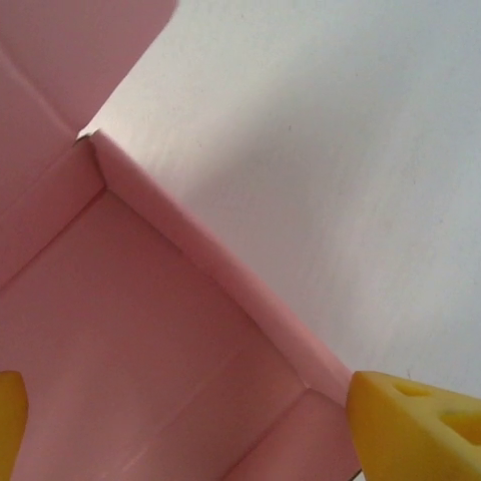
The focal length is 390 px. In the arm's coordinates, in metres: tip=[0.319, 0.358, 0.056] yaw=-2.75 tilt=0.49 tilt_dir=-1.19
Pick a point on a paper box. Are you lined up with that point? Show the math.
Paper box: at (26, 253)
Going straight down, the gripper lands at: (190, 351)
Error right in the picture ≈ -0.052 m
Error up in the picture ≈ 0.033 m
Picture right, in the arm's axes = (cos(yaw), sin(yaw)) = (cos(-2.75), sin(-2.75)) = (-0.924, -0.382)
Picture up, in the arm's axes = (-sin(yaw), cos(yaw)) = (0.382, -0.924)
Move = error right × picture right + error up × picture up = -0.052 × (-0.924, -0.382) + 0.033 × (0.382, -0.924) = (0.061, -0.011) m
Target = tip + move = (0.319, 0.358) + (0.061, -0.011) = (0.380, 0.347) m
Distance to move = √(0.061² + (-0.011)²) = 0.062 m
Lined up (within 0.02 m)? 0.062 ≥ 0.02, so no
